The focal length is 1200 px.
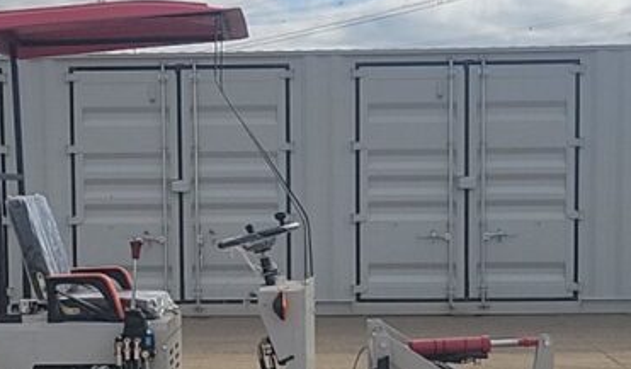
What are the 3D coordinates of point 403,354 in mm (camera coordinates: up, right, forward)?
(-637, 331, 4461)

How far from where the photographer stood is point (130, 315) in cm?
430

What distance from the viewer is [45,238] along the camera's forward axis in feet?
15.5

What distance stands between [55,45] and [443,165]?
7.00 m

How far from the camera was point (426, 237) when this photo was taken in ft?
38.1

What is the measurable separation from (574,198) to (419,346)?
287 inches

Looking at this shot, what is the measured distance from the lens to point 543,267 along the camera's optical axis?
11.7m

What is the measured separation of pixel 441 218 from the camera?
11594mm

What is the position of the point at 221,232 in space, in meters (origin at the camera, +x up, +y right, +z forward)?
(-0.46, -0.91, 11.59)

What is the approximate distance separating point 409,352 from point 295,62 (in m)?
7.44

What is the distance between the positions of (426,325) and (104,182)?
134 inches

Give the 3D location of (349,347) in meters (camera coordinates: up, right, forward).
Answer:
(-1.37, 0.29, 9.99)

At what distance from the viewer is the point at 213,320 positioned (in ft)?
38.2

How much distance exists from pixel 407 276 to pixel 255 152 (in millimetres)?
1902

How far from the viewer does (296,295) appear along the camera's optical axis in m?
4.34

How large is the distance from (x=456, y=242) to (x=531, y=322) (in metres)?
1.05

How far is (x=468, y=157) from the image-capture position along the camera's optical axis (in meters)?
11.6

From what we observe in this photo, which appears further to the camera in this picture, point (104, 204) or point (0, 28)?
point (104, 204)

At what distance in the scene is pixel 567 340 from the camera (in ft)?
33.6

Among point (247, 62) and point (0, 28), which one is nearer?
point (0, 28)
